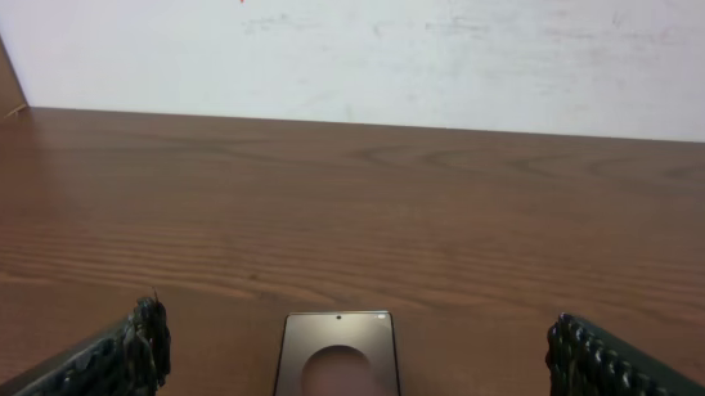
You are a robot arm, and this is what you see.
<question>The phone seen at (x=337, y=363) from point (x=152, y=190), distance (cm)? No need to be exact. Write numbers in words.</question>
<answer>Twenty-nine centimetres</answer>
<question>Work out how far point (x=643, y=292) is from point (x=52, y=314). Measure in cm. No need to be exact. Write numbers in words.</question>
<answer>Forty-six centimetres</answer>
<question>Measure the straight-line distance from point (x=629, y=104) to point (x=647, y=316). Measure in cm. No need to be exact. Write numbers in words.</question>
<answer>Thirty-nine centimetres</answer>
<question>From where this photo was taken, how far away is point (x=647, y=316) (cm)? No need to be exact. Write numbers in words.</question>
<answer>Thirty-one centimetres</answer>
<question>In three-dimensional space, how far apart are point (x=615, y=298) and point (x=250, y=62) (cm)? No need to be exact. Write numbers in words.</question>
<answer>Fifty-one centimetres</answer>
<question>What is the distance between the camera and the phone seen at (x=337, y=363) (cm)? No need to be exact. Write numbers in words.</question>
<answer>Twenty-eight centimetres</answer>
<question>Between point (x=152, y=190) and point (x=629, y=104), which is nearer the lens?</question>
<answer>Point (x=152, y=190)</answer>
